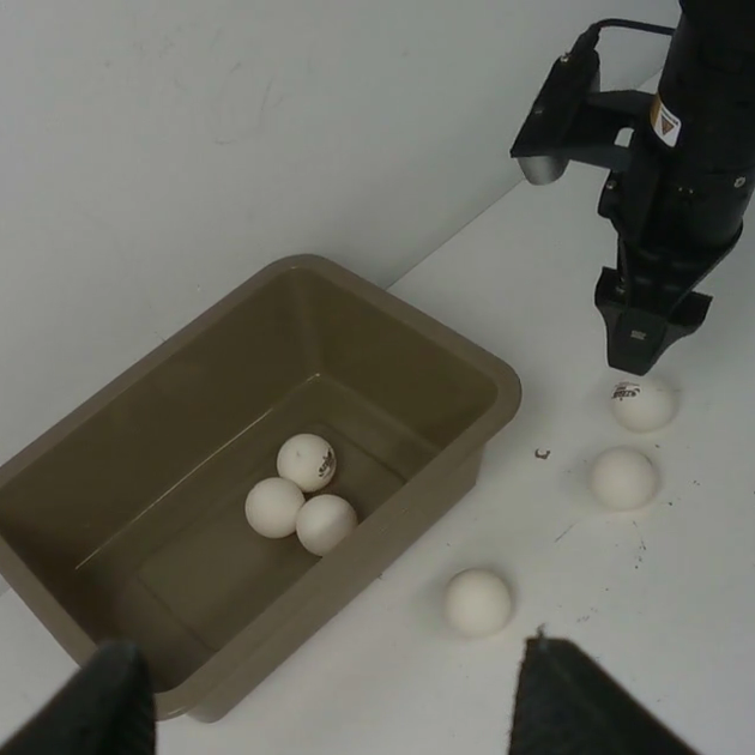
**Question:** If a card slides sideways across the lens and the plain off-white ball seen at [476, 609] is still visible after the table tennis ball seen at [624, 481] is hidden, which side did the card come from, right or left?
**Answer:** right

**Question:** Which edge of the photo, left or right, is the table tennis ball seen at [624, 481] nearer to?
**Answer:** right

